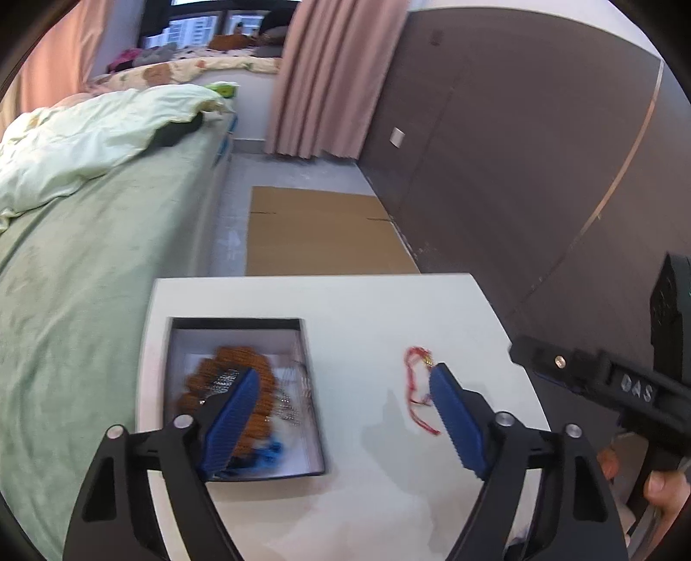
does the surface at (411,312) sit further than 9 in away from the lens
yes
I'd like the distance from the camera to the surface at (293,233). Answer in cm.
106.1 cm
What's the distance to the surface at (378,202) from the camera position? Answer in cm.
140.4 cm
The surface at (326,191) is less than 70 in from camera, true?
yes
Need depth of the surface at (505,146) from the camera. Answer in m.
0.621 m
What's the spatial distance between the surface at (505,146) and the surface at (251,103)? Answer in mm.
1382 mm
